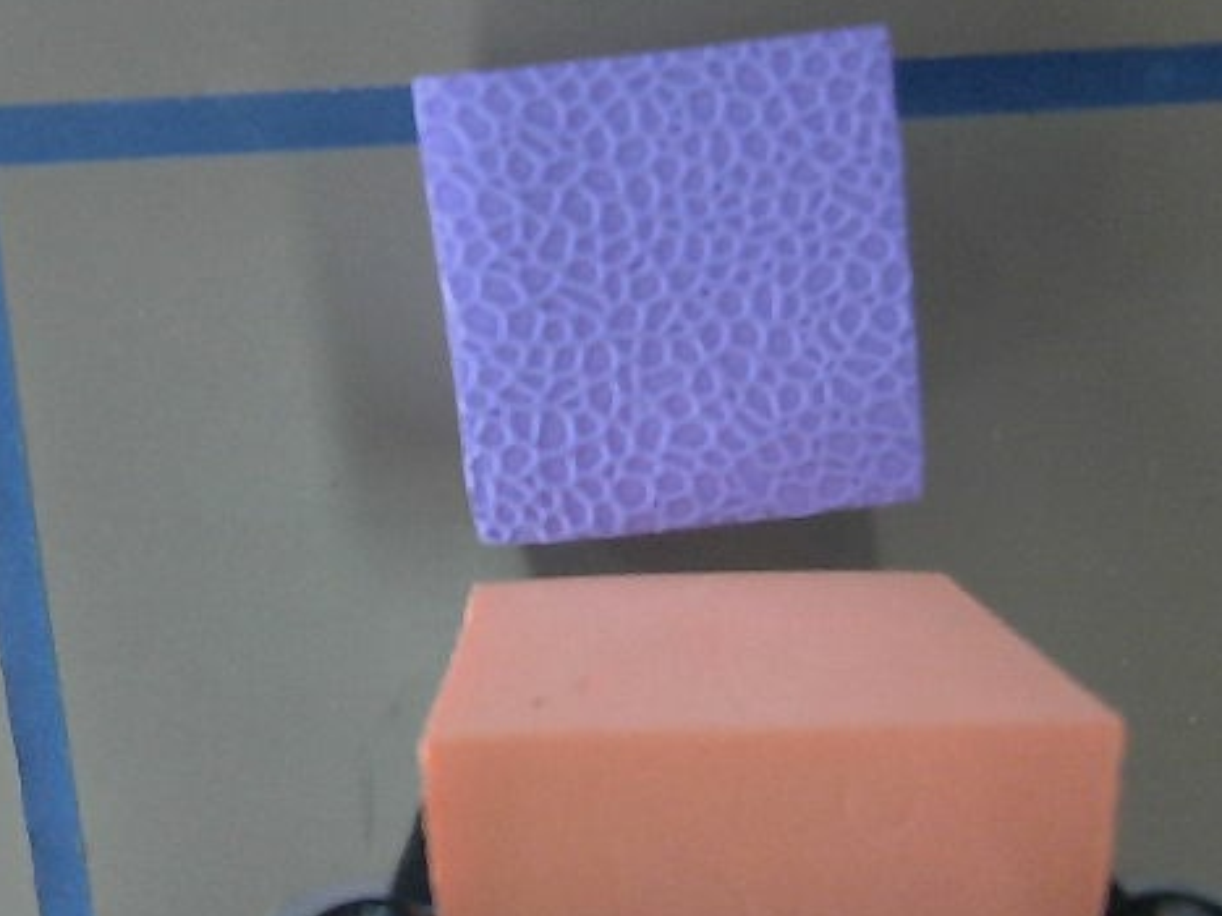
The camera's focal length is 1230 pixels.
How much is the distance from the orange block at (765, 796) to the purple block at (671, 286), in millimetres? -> About 68 mm.
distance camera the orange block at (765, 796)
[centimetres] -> About 11.2 cm.
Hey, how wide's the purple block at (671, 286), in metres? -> About 0.058 m.
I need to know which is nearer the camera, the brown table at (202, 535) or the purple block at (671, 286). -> The purple block.
